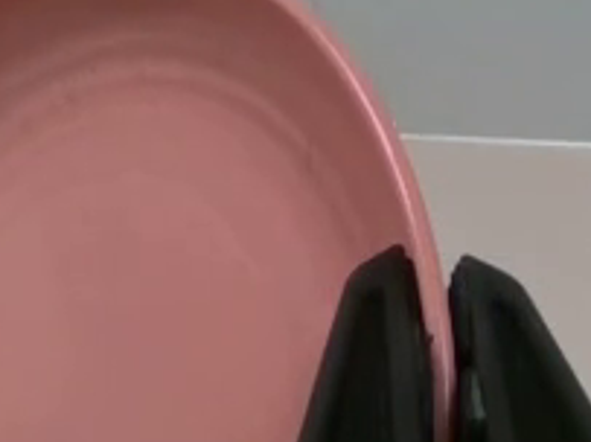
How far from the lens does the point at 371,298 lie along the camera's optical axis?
111 mm

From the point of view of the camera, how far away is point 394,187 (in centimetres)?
12.1

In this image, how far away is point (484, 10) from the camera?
29.70 inches

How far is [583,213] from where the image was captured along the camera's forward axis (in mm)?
659

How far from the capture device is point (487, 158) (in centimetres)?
76.0

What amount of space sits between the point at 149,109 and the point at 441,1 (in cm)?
64.1

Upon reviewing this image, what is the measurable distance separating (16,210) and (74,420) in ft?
0.136

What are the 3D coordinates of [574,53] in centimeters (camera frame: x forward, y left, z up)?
(73.3, -21.4, 12.8)

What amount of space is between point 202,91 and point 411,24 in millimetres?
665

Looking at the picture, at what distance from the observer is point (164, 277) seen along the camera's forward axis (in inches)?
6.31

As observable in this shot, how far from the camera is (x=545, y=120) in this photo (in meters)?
0.778

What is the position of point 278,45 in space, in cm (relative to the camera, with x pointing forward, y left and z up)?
(14.6, 0.3, 2.6)

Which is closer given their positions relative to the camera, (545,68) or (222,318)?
(222,318)

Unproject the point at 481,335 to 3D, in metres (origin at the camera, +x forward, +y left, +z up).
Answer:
(0.103, -0.020, -0.013)

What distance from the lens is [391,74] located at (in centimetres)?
83.6

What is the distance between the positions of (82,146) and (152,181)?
1.7 cm

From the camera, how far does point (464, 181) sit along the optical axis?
0.741m

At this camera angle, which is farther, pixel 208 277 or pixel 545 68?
pixel 545 68

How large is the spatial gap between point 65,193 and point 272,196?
4.6cm

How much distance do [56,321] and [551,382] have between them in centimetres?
10.2
